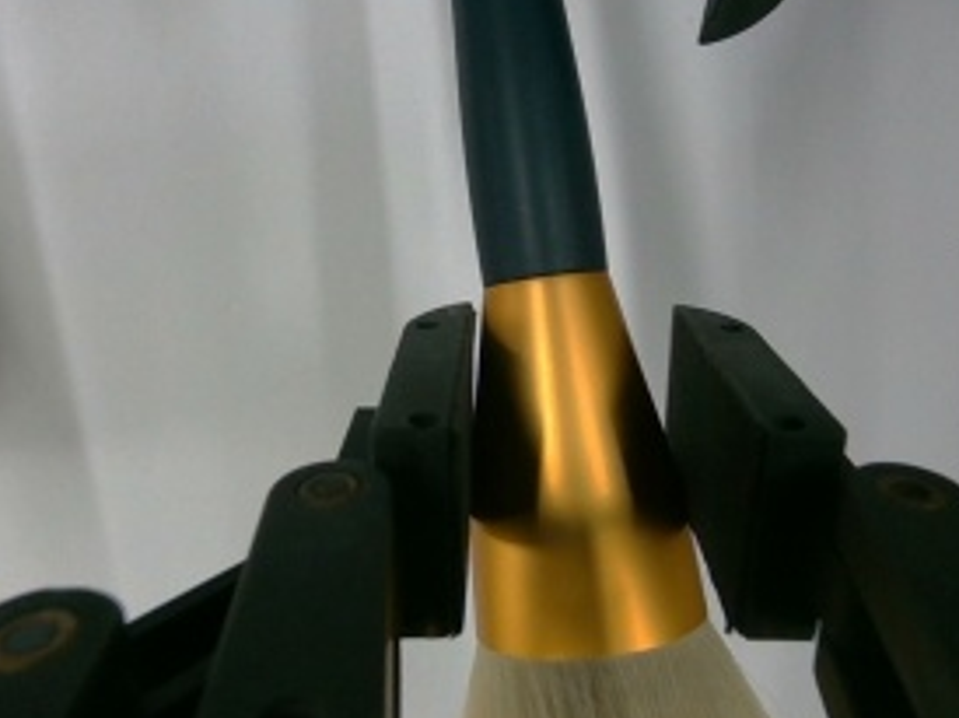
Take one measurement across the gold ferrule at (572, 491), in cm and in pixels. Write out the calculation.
True size: about 3.9 cm
Opposite edges: (539, 277), (598, 658)
Size in pixels = sqrt((598 - 539)^2 + (658 - 277)^2) = 386 px
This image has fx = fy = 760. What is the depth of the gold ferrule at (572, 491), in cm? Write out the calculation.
Depth = focal length * true size / size in pixels = 760 * 3.9 / 386 = 7.7 cm
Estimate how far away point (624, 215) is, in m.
0.19
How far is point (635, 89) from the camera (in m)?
0.18
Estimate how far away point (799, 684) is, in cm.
20.9
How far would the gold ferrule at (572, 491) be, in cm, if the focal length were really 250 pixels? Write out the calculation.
Depth = focal length * true size / size in pixels = 250 * 3.9 / 386 = 2.5 cm
